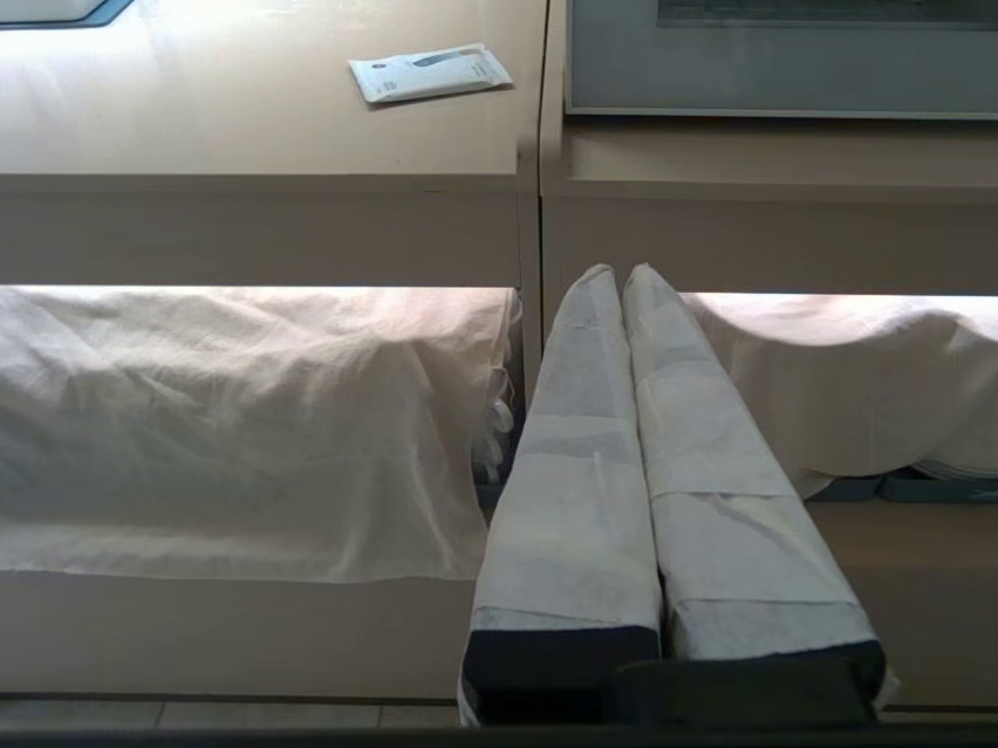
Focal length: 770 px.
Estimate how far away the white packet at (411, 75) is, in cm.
64.1
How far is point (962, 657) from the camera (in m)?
0.995
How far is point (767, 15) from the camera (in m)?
0.522
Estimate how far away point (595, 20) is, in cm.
52.3
